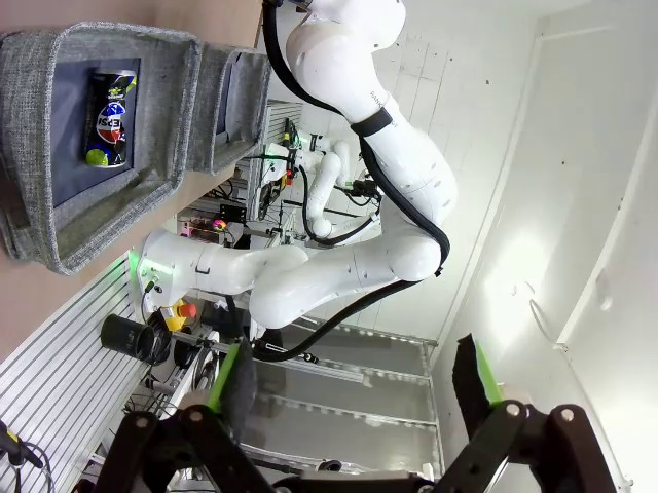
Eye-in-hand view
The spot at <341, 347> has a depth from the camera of 4.2 m.
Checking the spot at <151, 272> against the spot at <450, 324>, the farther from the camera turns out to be the spot at <450, 324>.
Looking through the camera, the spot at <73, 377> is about 0.6 m away.
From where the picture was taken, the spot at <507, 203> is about 3.3 m away.
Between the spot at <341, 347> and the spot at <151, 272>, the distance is 3.6 m.
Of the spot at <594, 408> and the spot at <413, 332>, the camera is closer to the spot at <594, 408>.
